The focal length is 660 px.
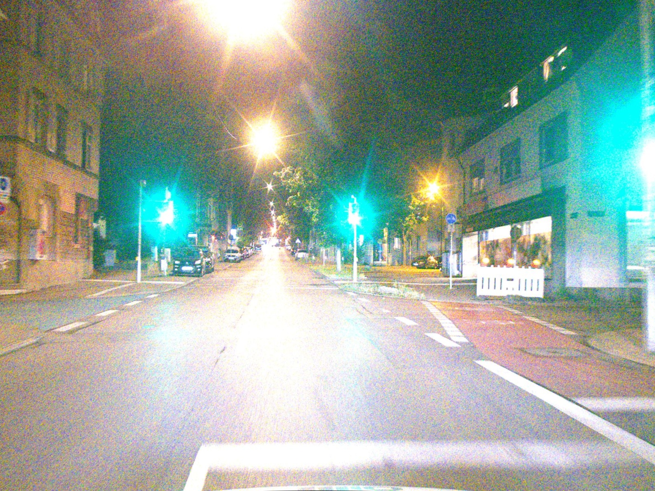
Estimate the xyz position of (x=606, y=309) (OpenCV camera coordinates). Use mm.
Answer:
(7835, 1713, 18698)

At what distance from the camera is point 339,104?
4619 centimetres

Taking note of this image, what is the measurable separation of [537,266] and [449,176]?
867 inches

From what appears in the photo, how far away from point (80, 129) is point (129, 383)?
23067 mm

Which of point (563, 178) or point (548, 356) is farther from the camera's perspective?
point (563, 178)

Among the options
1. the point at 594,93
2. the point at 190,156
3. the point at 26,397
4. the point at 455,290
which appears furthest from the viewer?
the point at 190,156

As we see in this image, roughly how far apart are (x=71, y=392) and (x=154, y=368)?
1520mm

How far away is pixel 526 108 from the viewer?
27.2 m

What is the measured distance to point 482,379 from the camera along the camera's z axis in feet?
25.9

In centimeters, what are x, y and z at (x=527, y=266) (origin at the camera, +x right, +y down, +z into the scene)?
(809, 80, 2694)

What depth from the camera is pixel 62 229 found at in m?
26.1

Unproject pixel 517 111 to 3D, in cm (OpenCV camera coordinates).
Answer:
(787, -530, 2750)

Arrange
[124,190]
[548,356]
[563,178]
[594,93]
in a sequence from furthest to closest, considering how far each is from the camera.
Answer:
1. [124,190]
2. [563,178]
3. [594,93]
4. [548,356]

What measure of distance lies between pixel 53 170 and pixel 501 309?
17.2 m

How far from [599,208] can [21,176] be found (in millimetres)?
19663

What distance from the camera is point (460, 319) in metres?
14.9

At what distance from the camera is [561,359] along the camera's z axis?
944 cm

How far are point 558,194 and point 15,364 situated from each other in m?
20.1

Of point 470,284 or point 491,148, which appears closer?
point 470,284

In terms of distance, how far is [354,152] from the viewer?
36.6 m

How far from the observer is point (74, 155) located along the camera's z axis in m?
27.5

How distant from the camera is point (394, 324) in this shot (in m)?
13.7

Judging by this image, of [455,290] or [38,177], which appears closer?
[38,177]
